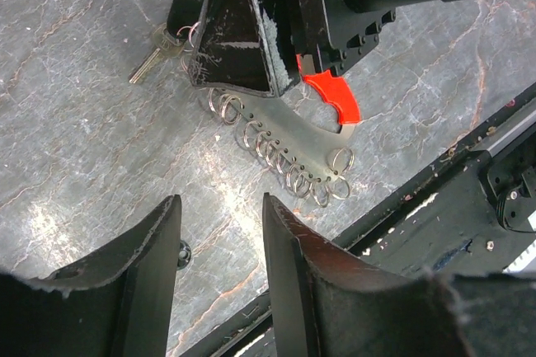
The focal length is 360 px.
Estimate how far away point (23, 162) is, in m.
0.233
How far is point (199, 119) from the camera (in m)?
0.269
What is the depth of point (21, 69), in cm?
23.4
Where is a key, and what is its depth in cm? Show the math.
Location: (187, 2)
Edge pixels: (156, 29), (184, 42)
Span in pixels = sqrt((184 - 156)^2 + (42 - 29)^2) = 31 px
True span ≈ 2.2 cm
Depth = focal length * true span / span in pixels = 360 * 2.2 / 31 = 25.5 cm
